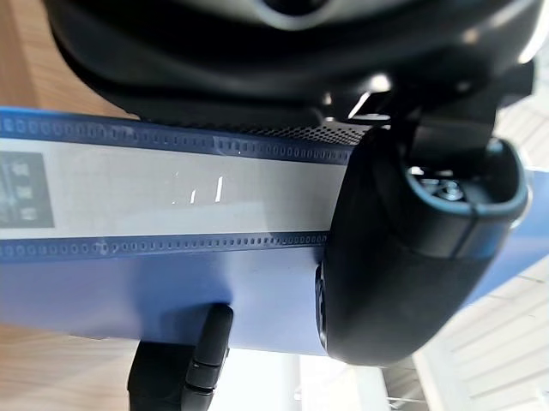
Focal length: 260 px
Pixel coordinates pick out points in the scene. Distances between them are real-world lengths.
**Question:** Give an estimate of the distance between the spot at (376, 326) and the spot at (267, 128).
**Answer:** 6.1 cm

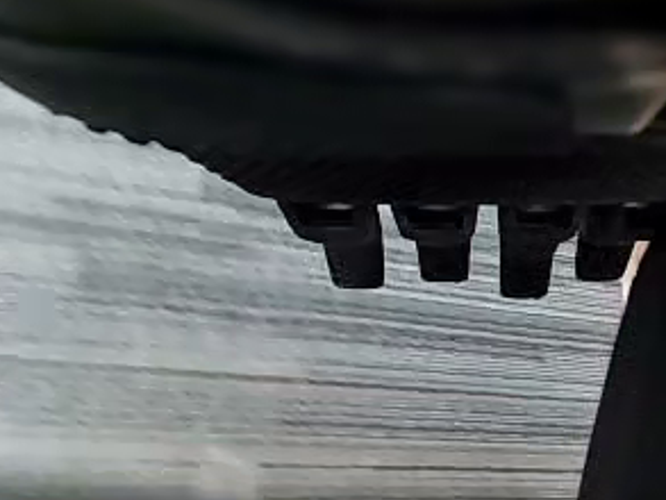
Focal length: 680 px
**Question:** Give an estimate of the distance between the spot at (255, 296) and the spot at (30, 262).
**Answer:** 14.0 cm

